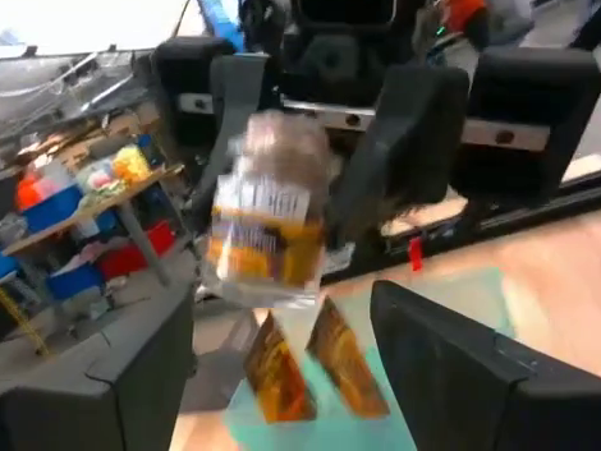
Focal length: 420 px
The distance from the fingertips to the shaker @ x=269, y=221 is 0.026 m.
